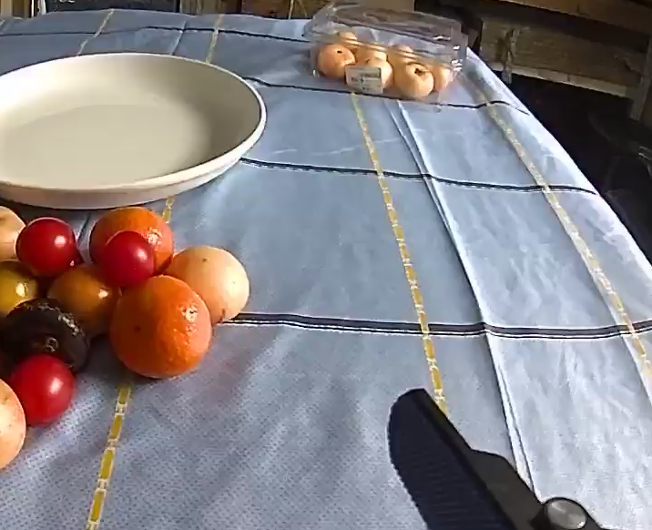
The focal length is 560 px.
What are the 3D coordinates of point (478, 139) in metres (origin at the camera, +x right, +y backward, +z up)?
(0.154, -0.527, 0.117)

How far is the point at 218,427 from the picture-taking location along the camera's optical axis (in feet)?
0.805

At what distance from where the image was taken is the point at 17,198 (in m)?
0.308

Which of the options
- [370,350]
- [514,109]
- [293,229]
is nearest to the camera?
[370,350]

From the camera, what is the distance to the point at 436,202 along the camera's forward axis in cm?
42.3

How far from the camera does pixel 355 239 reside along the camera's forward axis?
0.375 m

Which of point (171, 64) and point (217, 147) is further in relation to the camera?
point (171, 64)

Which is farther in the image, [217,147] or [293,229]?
[217,147]

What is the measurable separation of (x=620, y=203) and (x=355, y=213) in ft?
4.341

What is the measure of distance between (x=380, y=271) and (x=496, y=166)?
20.7 centimetres

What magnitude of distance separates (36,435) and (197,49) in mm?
518

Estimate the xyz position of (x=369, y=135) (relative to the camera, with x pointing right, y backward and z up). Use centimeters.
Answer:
(4.2, -49.8, 11.5)

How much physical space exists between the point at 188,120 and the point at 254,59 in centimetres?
19.0

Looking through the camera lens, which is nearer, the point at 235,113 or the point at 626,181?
the point at 235,113

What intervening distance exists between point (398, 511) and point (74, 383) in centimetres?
16.3

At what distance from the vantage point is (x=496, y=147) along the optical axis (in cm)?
52.4

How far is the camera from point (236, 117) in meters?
0.441

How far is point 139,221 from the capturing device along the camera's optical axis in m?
0.283

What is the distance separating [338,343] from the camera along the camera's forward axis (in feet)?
0.986

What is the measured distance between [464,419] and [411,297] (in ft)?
0.292

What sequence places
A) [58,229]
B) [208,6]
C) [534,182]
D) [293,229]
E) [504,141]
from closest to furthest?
1. [58,229]
2. [293,229]
3. [534,182]
4. [504,141]
5. [208,6]

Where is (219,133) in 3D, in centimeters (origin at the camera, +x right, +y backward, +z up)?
(-8.3, -43.6, 10.6)

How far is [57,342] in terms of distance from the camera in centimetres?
22.6
